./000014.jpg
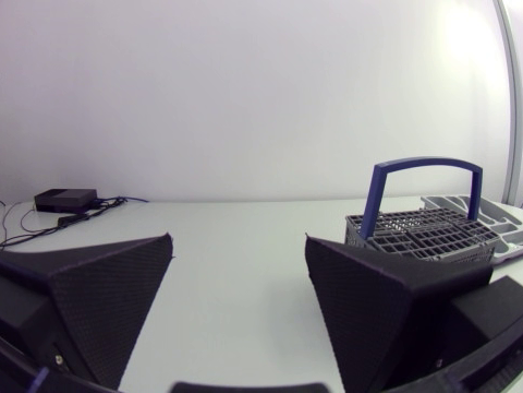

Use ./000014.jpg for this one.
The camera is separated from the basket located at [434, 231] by 27.4 cm.
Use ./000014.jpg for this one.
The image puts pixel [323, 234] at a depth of 57.0 cm.
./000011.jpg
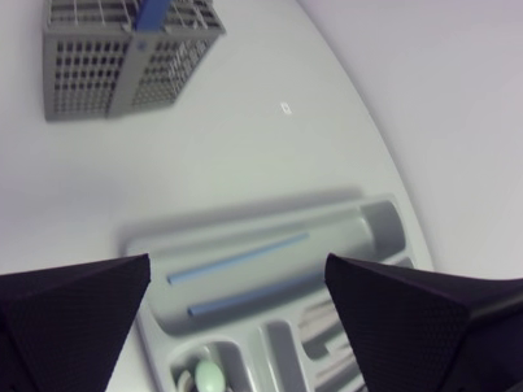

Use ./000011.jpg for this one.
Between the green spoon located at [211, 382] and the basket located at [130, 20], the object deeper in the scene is the green spoon.
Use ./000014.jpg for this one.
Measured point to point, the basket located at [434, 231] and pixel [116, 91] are 91.4 cm apart.
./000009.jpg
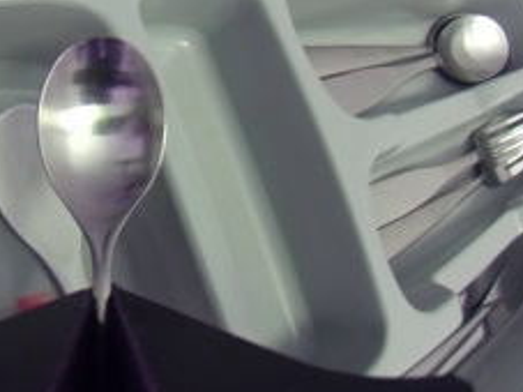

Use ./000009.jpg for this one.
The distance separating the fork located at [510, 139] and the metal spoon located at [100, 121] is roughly 27.1 cm.
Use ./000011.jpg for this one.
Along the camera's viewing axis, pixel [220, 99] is 35.4 cm out.
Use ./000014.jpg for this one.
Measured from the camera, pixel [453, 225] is 28.2 cm away.
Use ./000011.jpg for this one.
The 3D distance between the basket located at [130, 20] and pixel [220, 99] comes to 19.3 cm.
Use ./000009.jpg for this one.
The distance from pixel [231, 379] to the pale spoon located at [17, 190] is 10.6 cm.
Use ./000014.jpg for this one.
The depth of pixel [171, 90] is 68.9 cm.
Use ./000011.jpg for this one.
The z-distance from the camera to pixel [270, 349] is 25.3 cm.
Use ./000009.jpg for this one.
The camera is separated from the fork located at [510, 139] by 29.3 cm.
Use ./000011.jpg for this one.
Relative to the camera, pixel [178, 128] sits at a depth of 30.2 cm.
